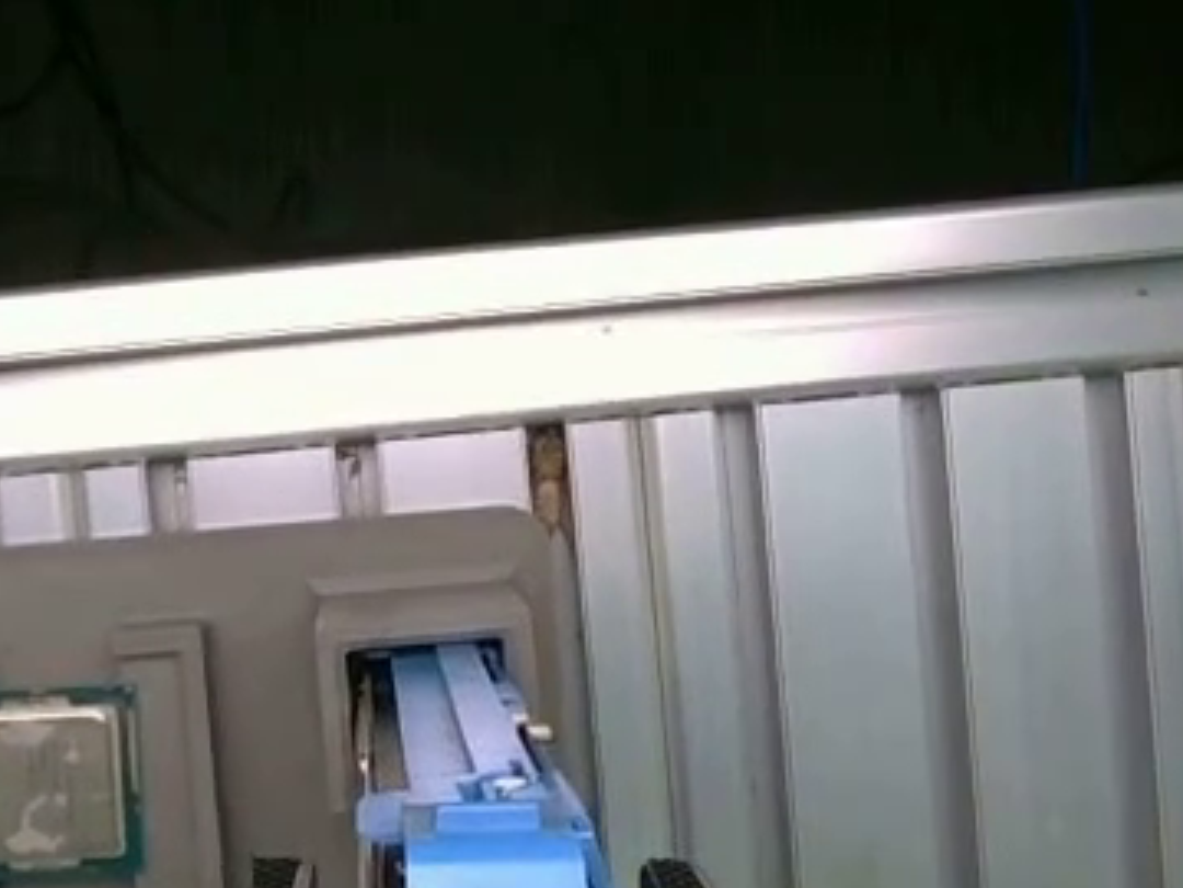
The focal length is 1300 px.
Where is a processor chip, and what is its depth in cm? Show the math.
Position in the image: (41, 771)
Endpoints: (38, 695), (48, 872)
Size in the image = √((48 - 38)² + (872 - 695)²) = 177 px
True size ≈ 3.5 cm
Distance = focal length · true size / size in the image = 1300 · 3.5 / 177 = 25.7 cm
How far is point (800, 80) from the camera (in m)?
1.108
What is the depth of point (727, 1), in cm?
110.4
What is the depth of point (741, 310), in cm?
27.6
